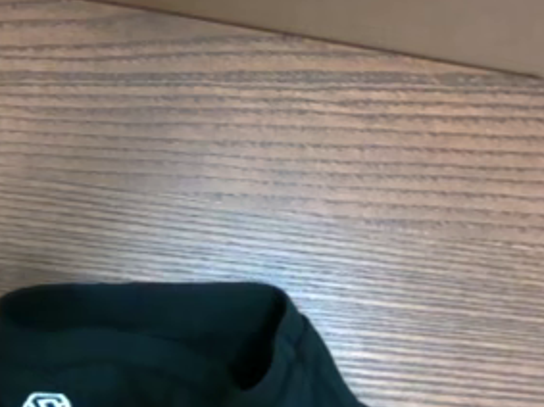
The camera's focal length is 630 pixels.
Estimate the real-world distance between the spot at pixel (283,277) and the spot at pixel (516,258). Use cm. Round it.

Around 11 cm.

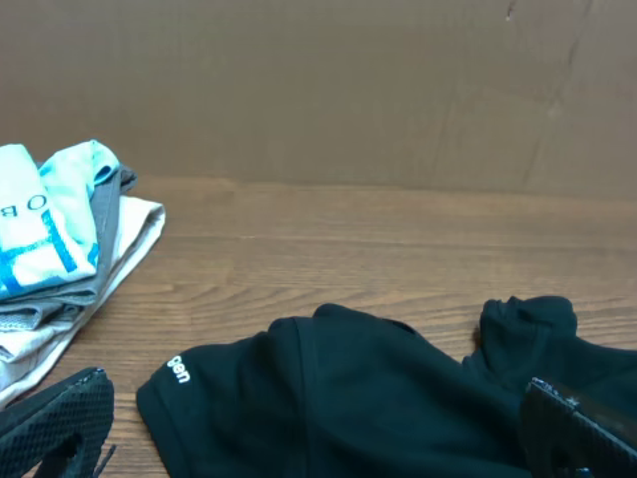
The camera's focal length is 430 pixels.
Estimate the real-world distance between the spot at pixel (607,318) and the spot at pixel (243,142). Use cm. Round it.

Around 46 cm.

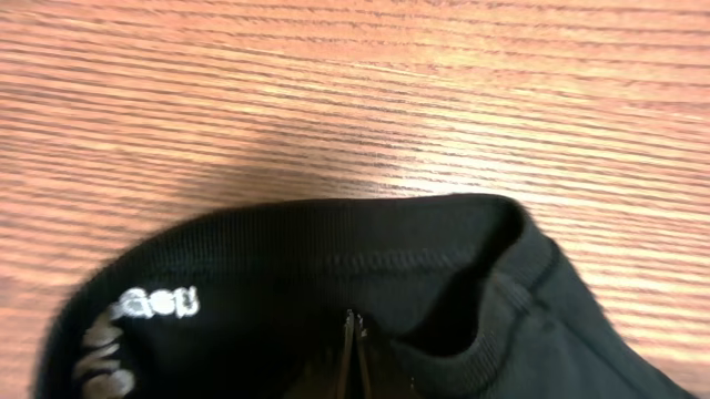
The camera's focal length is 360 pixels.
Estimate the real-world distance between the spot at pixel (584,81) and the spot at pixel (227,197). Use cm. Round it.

Around 12 cm.

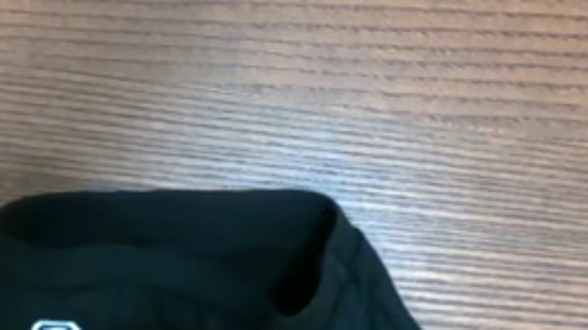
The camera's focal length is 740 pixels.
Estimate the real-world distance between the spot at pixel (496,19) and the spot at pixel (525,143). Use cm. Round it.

Around 5 cm.

